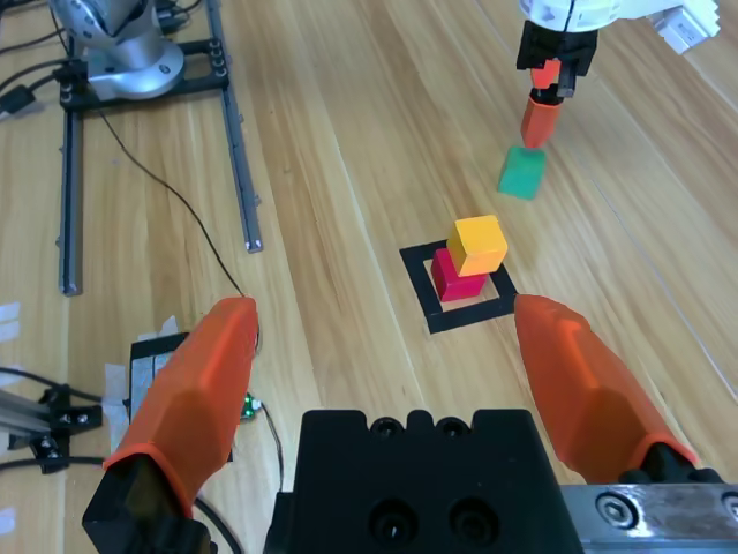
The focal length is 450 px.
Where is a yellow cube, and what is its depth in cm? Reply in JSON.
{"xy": [477, 245], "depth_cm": 39.9}
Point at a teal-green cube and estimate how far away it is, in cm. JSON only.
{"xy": [521, 178], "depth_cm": 50.0}
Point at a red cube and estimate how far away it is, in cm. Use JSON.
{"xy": [452, 287], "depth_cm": 43.6}
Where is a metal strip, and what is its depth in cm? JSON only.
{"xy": [242, 173], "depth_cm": 51.9}
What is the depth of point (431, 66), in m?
0.631
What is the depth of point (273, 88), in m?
0.604
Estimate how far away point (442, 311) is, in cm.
45.8
